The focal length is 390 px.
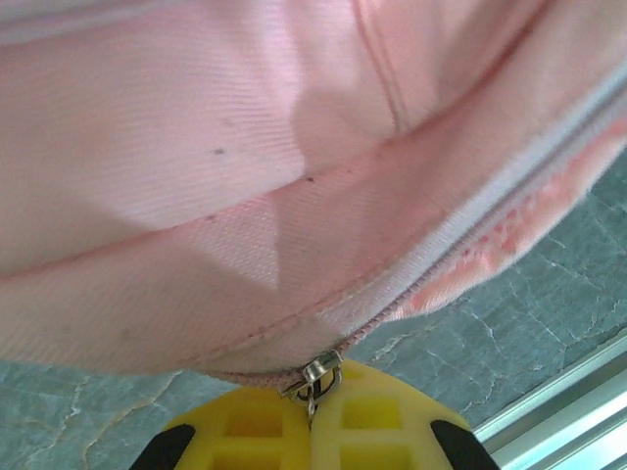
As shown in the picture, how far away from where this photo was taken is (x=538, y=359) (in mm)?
192

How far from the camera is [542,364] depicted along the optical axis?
19.3cm

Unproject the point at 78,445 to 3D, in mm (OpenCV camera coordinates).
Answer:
(-98, 89, 163)

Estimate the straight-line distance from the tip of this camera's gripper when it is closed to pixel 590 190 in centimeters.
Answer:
15.9

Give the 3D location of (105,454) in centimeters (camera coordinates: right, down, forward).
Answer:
(-8.8, 9.5, 16.6)

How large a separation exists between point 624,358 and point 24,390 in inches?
11.17

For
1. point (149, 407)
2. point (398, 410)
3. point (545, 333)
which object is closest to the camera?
point (398, 410)

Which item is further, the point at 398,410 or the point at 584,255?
the point at 584,255

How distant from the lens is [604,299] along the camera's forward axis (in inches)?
7.45

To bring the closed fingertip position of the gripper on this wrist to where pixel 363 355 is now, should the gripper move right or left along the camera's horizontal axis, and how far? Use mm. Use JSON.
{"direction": "right", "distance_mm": 24}

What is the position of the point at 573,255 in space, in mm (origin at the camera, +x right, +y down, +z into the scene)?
(125, 9, 181)

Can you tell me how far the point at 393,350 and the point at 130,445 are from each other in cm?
12.3

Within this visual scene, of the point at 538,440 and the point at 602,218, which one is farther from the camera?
the point at 538,440

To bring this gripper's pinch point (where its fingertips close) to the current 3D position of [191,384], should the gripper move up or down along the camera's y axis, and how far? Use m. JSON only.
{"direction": "down", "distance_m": 0.029}

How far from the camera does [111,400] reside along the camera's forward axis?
16.1 cm

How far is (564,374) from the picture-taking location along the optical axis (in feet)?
0.643

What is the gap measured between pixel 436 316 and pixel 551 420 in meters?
0.095

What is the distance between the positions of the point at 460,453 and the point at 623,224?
0.602 ft

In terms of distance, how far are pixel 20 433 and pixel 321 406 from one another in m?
0.159

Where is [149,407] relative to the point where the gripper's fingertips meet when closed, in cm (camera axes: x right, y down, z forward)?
(-7.0, 3.9, 7.1)

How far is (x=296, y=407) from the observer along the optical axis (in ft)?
0.228

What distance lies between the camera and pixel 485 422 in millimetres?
195

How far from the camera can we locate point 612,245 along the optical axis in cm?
18.3

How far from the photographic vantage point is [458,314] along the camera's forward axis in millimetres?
178

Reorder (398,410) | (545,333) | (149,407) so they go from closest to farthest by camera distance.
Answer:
(398,410)
(149,407)
(545,333)

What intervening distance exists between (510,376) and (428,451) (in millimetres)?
164
